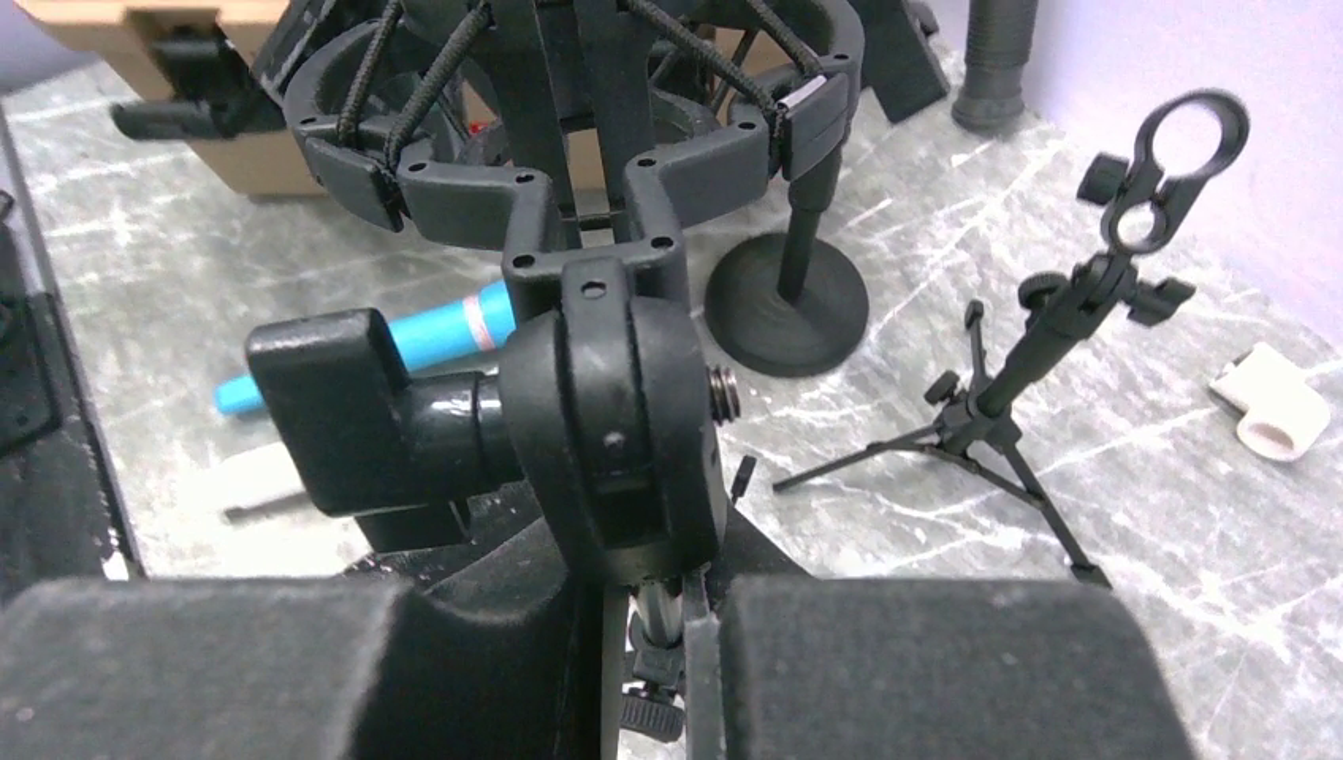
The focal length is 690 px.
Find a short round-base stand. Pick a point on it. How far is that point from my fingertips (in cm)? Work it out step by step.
Where the fingertips would meet: pixel (657, 463), depth ≈ 14.9 cm
Short round-base stand: pixel (791, 336), depth ≈ 44.5 cm
Forward = object depth - fingertip depth = 44.5 - 14.9 = 29.6 cm
Right of the fingertips ≈ 7.5 cm
Down from the fingertips ≈ -4.5 cm
Total distance = √(forward² + right² + down²) = √(29.6² + 7.5² + (-4.5)²) = 30.9 cm
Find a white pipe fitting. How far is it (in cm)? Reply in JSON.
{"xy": [1261, 383], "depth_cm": 41.3}
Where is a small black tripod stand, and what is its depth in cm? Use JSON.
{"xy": [1069, 304], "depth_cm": 26.5}
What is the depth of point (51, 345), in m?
0.461
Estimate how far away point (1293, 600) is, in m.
0.385
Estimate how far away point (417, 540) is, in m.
0.105
